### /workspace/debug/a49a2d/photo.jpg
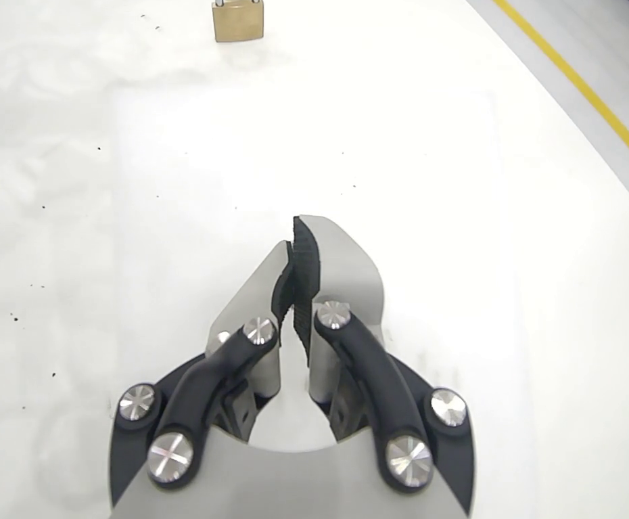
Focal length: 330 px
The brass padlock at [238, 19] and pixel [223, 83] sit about 6.1 centimeters from each other.
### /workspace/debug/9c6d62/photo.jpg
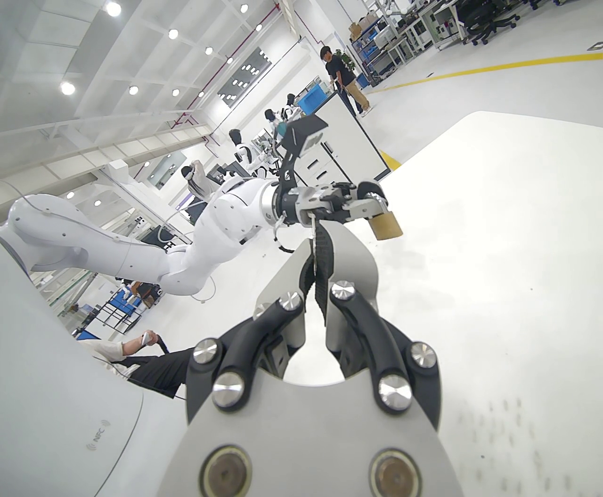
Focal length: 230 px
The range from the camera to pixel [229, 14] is 437.7 centimeters.
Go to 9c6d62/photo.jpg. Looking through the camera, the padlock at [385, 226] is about 29.4 centimeters away.
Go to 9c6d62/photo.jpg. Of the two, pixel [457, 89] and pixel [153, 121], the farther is pixel [153, 121].
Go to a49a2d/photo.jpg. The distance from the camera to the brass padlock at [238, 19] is 26.1 centimeters.
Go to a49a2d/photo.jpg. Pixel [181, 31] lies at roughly 27.6 centimeters from the camera.
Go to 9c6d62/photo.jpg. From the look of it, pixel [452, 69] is 318.0 centimeters from the camera.
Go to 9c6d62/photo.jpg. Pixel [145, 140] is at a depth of 498.0 centimeters.
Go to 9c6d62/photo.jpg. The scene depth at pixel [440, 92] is 290.0 centimeters.
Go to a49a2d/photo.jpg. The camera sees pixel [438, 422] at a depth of 7.3 centimeters.
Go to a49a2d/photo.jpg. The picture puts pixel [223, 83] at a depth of 25.9 centimeters.
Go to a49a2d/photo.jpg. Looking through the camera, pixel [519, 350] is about 21.7 centimeters away.
